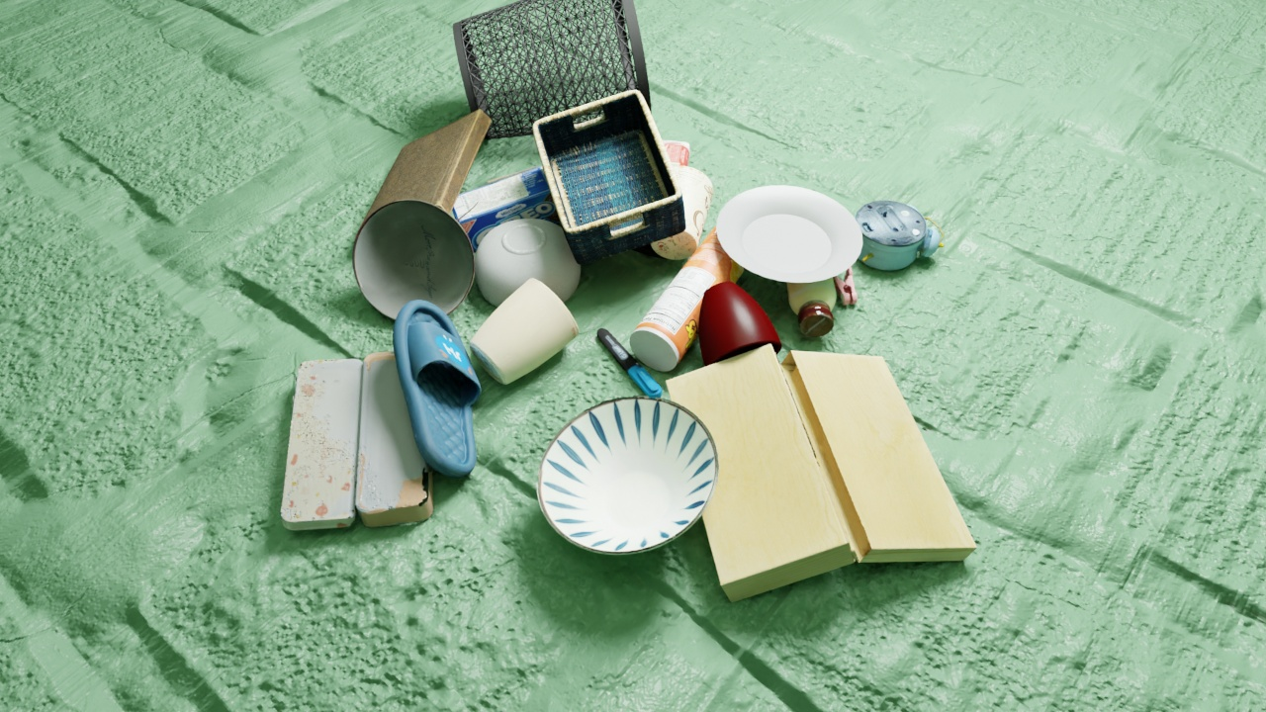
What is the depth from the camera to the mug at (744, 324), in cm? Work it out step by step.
Opposite edges: (700, 350), (778, 336)
True size across the line of sight ≈ 9.0 cm
Size in pixels = √((778 - 700)² + (350 - 336)²) = 79 px
Focal length ≈ 910 px
Distance = focal length × true size / size in pixels = 910 × 9.0 / 79 = 103.7 cm
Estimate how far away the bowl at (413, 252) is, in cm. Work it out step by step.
Opposite edges: (352, 259), (473, 259)
True size across the line of sight ≈ 14.6 cm
Size in pixels = 473 - 352 = 121 px
Distance = focal length × true size / size in pixels = 910 × 14.6 / 121 = 109.8 cm
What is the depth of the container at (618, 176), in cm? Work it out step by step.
Opposite edges: (587, 103), (633, 249)
True size across the line of sight ≈ 18.6 cm
Size in pixels = √((633 - 587)² + (249 - 103)²) = 153 px
Distance = focal length × true size / size in pixels = 910 × 18.6 / 153 = 110.6 cm
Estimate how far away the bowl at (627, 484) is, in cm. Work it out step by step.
Opposite edges: (539, 474), (717, 474)
True size across the line of sight ≈ 17.5 cm
Size in pixels = 717 - 539 = 178 px
Distance = focal length × true size / size in pixels = 910 × 17.5 / 178 = 89.5 cm
